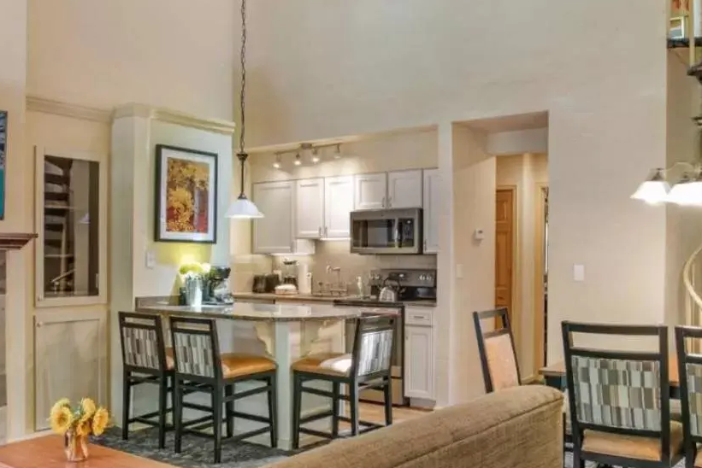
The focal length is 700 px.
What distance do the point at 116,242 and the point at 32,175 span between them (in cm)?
77

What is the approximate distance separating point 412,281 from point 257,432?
237cm

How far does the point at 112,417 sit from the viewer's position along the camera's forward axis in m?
5.42

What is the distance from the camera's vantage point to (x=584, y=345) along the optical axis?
4.82 m

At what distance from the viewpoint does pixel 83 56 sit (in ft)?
18.4

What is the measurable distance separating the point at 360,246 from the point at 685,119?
2.88 meters

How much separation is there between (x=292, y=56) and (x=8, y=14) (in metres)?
2.64

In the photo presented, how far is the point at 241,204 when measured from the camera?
5.31m

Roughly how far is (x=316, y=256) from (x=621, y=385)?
446 centimetres

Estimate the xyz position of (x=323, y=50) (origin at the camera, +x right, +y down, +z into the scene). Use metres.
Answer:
(-0.24, -1.67, 6.55)

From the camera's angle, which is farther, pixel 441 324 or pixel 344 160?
pixel 344 160

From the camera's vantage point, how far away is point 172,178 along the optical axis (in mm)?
5662

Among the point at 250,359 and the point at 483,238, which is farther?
the point at 483,238

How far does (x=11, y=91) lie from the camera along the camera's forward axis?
4707 millimetres

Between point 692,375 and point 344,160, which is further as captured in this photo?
point 344,160

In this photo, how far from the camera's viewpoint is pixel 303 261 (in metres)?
7.25

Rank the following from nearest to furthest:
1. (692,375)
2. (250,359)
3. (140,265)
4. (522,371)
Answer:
(692,375) < (250,359) < (140,265) < (522,371)

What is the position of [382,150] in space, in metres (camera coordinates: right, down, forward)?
(0.30, -0.76, 6.51)

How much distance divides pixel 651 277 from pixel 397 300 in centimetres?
230

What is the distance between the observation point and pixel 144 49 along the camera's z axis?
20.0 ft

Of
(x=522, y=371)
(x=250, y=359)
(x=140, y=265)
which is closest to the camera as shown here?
(x=250, y=359)

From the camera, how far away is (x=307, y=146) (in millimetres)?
6924

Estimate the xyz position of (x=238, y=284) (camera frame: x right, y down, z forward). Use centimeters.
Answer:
(-114, 53, 722)
